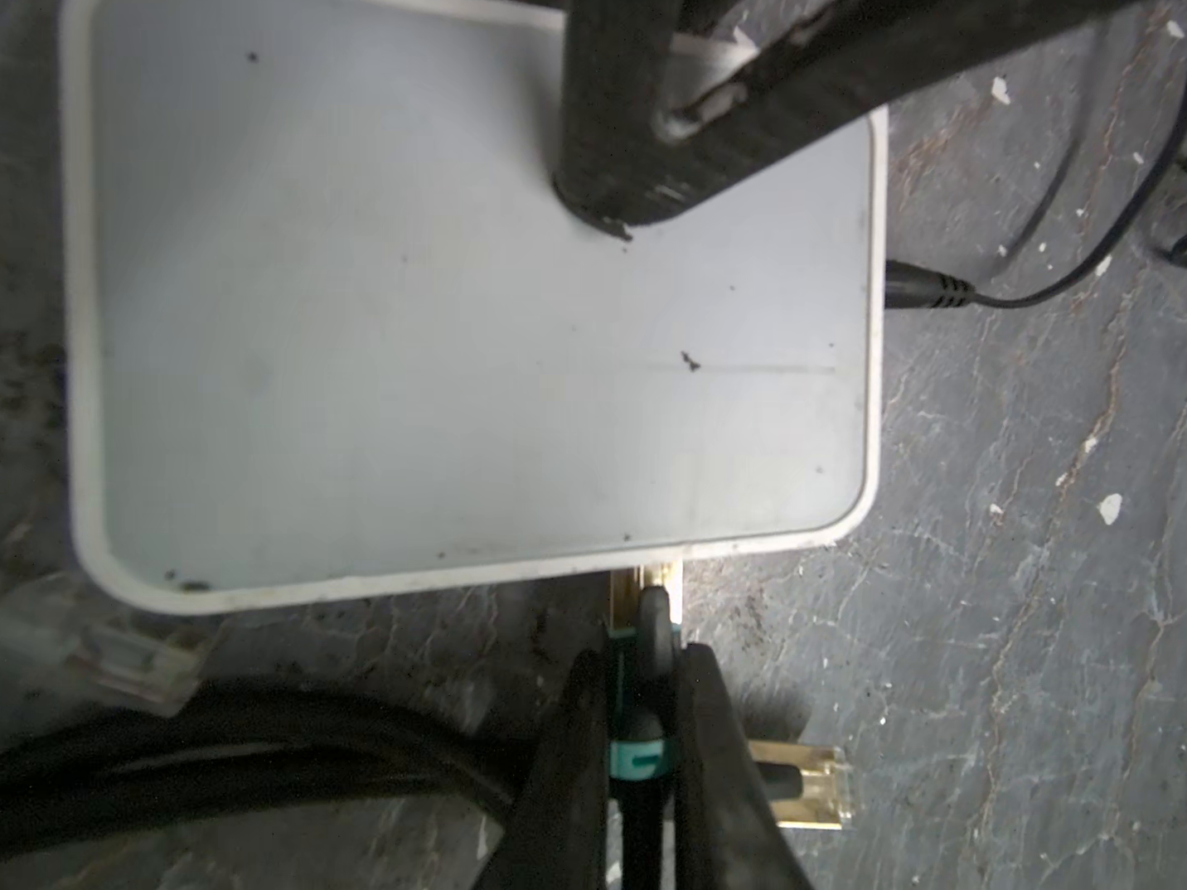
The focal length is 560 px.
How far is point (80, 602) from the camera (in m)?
0.077
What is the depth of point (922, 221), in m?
0.117
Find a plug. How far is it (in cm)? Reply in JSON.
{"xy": [652, 629], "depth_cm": 8.7}
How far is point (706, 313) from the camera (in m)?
0.083
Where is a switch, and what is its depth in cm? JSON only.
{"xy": [366, 285], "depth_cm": 7.1}
